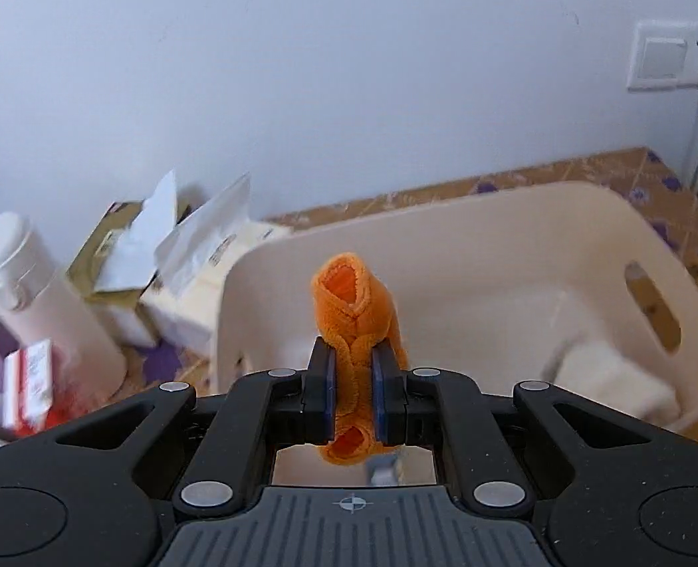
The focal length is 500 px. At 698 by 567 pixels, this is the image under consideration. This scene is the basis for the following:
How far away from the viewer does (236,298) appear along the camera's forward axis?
340 millimetres

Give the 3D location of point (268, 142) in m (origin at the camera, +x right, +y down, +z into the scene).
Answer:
(-0.086, -0.149, 0.508)

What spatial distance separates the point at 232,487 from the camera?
0.214ft

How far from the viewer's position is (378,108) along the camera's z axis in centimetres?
49.2

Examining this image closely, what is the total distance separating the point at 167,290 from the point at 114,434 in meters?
0.33

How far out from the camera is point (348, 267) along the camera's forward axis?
13.0cm

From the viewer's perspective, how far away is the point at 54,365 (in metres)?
0.28

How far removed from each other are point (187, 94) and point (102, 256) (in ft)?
0.60

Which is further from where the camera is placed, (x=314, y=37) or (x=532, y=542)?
(x=314, y=37)

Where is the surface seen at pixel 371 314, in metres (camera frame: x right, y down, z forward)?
(0.006, 0.008, 0.126)

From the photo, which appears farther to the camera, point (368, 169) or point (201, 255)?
point (368, 169)

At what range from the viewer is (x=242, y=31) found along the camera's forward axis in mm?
423

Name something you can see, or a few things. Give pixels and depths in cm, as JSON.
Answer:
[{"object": "red carton", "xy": [30, 381], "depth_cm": 26.0}, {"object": "white bottle", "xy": [43, 302], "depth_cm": 30.6}, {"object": "beige plastic tub", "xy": [488, 228], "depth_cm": 36.8}]

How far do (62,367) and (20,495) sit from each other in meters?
0.27

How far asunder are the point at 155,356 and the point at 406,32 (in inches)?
15.38

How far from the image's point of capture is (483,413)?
8.6 centimetres

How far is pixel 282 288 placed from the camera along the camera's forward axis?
0.36 meters
